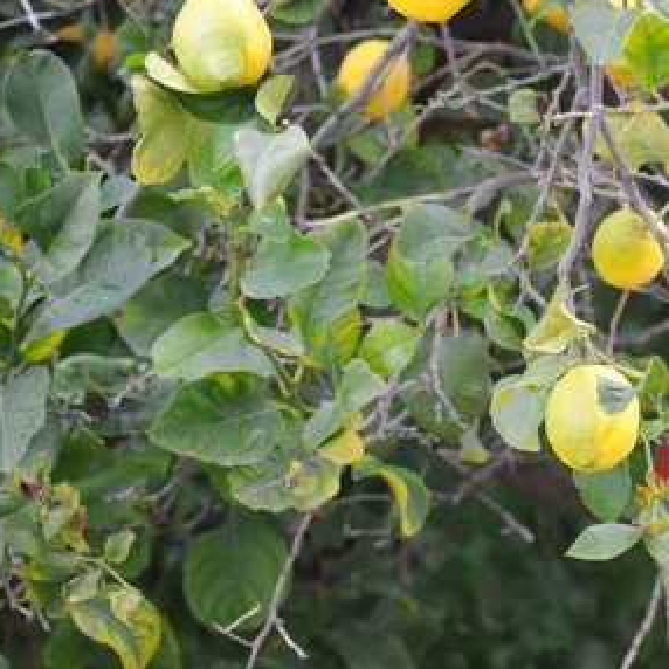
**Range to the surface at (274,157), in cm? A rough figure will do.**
152 centimeters

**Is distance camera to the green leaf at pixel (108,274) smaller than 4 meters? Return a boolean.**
True

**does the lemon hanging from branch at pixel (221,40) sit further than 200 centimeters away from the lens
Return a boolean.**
False

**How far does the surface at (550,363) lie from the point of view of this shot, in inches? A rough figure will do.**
60 inches

